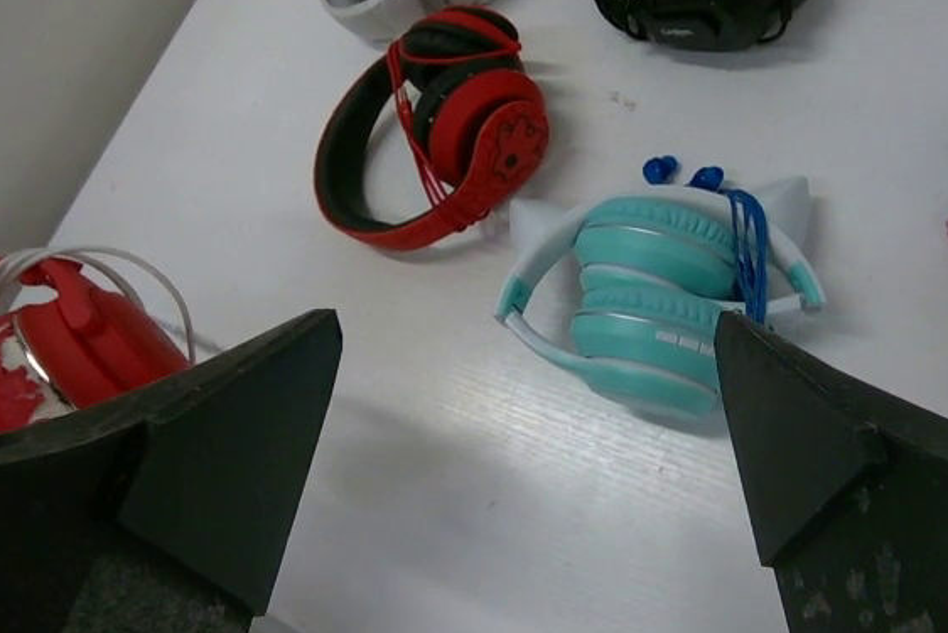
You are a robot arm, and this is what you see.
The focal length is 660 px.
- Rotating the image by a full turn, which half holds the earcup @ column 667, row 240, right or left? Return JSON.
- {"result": "right"}
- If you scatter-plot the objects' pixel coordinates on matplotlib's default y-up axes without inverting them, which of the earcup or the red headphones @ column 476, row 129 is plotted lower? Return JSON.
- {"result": "the red headphones"}
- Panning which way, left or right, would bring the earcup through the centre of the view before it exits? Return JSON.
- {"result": "right"}
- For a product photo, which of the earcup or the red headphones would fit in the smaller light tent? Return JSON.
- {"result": "the earcup"}
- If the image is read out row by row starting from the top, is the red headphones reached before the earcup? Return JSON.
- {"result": "yes"}
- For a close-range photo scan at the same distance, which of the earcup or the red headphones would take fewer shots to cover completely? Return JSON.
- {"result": "the earcup"}
